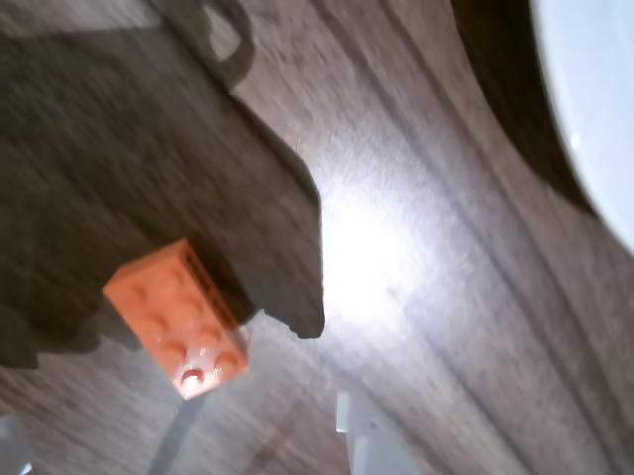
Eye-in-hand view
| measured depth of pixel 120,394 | 9.4 cm. |
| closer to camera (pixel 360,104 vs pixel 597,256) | Pixel 360,104. |
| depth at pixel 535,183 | 8.8 cm. |
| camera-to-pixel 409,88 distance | 7.6 cm. |
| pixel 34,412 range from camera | 9.3 cm. |
